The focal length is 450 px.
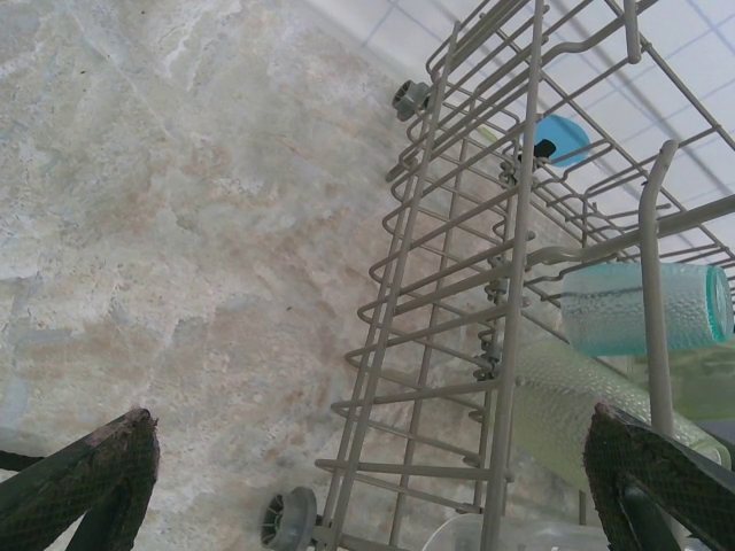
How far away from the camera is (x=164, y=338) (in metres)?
0.241

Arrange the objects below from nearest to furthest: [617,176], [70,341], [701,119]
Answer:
[70,341] < [701,119] < [617,176]

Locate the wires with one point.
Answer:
[458,352]

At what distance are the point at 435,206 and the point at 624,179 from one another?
11.29 inches

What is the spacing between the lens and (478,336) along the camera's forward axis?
36.1 cm

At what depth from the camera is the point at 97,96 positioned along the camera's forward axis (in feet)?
0.857

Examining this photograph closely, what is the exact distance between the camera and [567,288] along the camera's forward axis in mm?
362

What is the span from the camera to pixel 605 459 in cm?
8.7

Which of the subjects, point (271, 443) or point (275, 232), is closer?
point (271, 443)

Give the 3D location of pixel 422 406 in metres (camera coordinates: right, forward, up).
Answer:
(0.040, 0.318, -0.091)

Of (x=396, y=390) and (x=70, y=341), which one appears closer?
(x=70, y=341)

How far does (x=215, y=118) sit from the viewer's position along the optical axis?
0.301 metres

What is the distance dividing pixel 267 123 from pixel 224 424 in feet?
0.679

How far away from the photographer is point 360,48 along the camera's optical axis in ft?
1.356

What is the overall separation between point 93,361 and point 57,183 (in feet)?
0.317

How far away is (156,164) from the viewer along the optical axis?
0.881 ft

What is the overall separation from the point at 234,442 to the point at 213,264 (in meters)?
0.103

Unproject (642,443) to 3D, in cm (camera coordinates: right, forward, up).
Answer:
(4.7, 7.6, -2.8)
